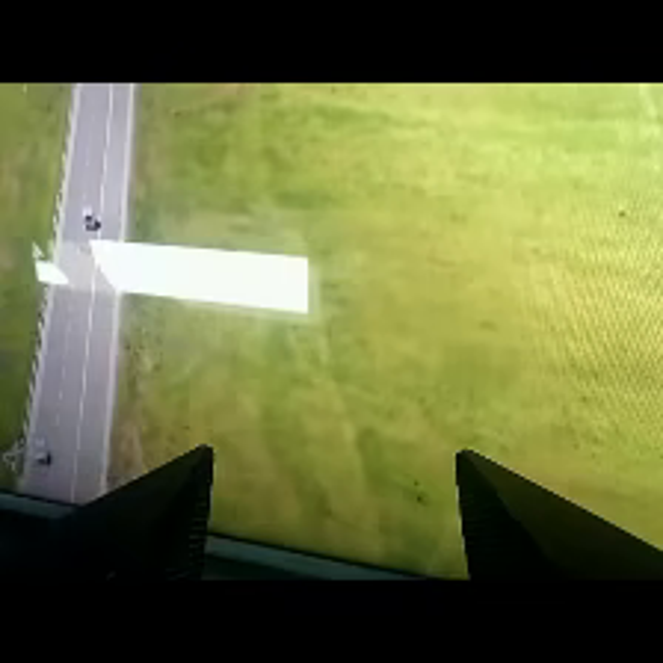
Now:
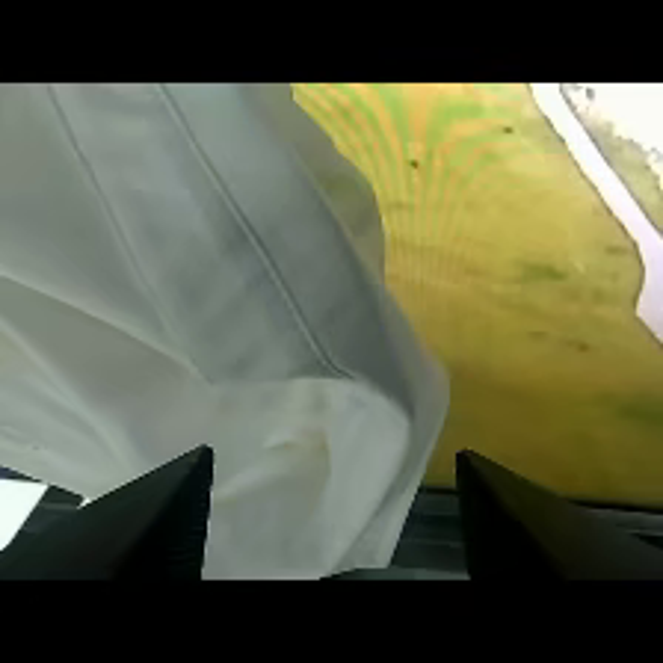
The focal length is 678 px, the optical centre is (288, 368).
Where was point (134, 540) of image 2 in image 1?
on the gripper
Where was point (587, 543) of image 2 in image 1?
on the gripper
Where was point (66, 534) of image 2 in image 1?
on the gripper
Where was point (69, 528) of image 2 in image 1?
on the gripper
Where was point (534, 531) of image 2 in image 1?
on the gripper
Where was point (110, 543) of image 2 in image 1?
on the gripper
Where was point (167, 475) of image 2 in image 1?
on the gripper
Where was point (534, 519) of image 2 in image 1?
on the gripper
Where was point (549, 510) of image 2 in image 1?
on the gripper
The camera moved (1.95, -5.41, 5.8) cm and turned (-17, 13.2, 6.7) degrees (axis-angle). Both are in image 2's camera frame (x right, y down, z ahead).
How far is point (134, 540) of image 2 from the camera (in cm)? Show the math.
In image 1: it moves with the camera, so can't triangulate
Depth ≈ 12.8 cm
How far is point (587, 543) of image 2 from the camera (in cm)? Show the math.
In image 1: it moves with the camera, so can't triangulate
Depth ≈ 11.8 cm
